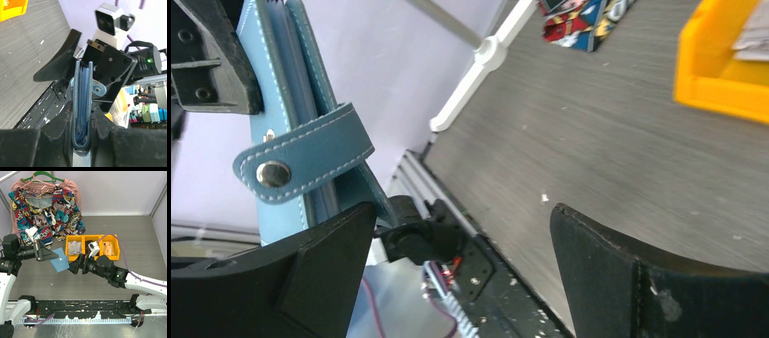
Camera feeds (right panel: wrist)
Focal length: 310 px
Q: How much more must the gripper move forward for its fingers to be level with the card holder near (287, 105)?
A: Roughly 0.8 cm.
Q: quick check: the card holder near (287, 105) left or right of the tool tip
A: Left, judging by the image.
